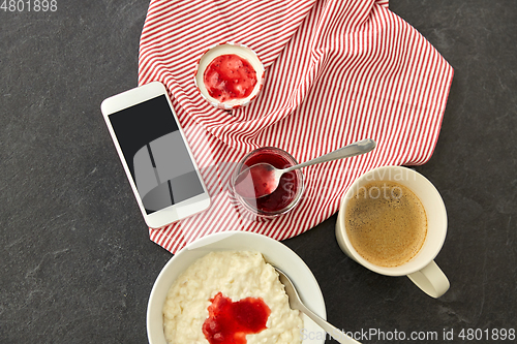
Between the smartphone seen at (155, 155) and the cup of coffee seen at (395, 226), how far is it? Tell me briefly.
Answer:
23.8 cm or so.
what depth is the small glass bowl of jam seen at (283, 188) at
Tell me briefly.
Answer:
Approximately 55.5 cm.
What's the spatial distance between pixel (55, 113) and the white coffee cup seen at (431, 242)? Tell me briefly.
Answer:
Around 38.6 cm, point to point.
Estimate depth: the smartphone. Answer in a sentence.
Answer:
The camera is 56.5 cm from the smartphone.
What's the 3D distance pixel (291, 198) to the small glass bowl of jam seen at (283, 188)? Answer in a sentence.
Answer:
That's roughly 1.2 cm.
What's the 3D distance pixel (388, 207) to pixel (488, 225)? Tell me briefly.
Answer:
approx 13.0 cm
